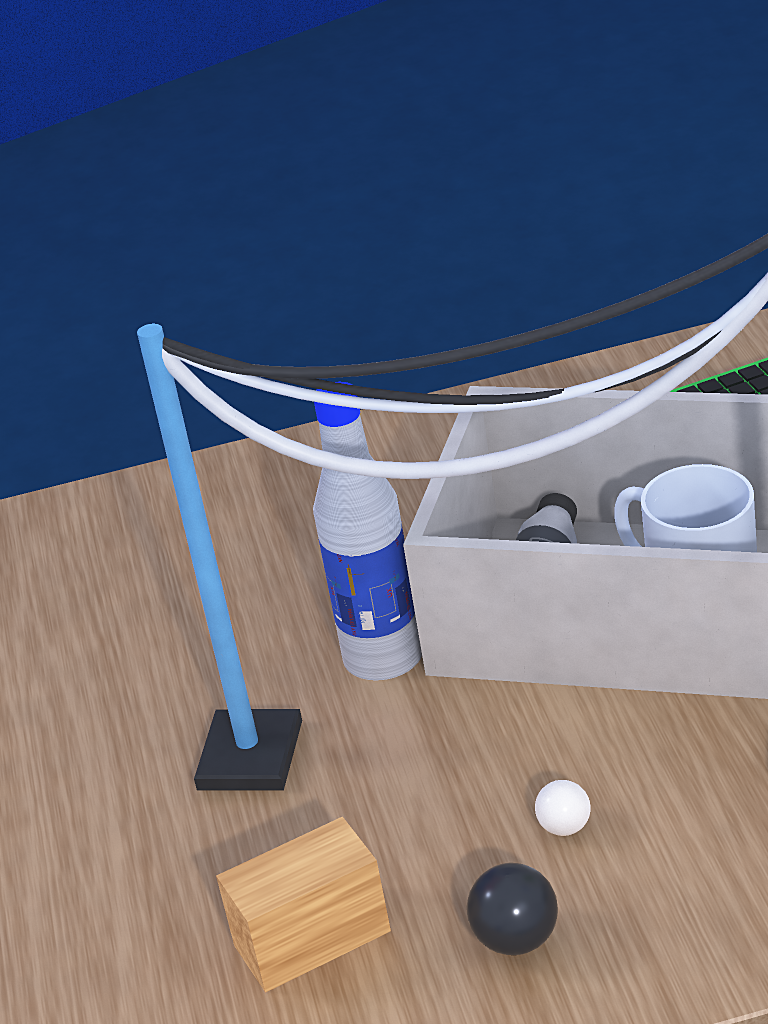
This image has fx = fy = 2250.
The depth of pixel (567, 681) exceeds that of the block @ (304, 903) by 0.7 ft.
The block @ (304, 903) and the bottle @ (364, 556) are 0.9 ft apart.
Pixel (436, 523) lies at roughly 5.3 ft from the camera.
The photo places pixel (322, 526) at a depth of 5.2 ft.
